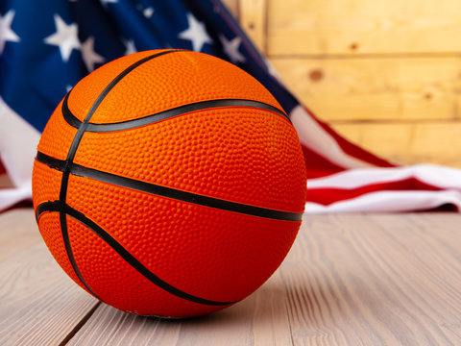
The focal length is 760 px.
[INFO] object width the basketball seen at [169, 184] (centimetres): 23.8
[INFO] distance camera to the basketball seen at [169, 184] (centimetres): 64.9
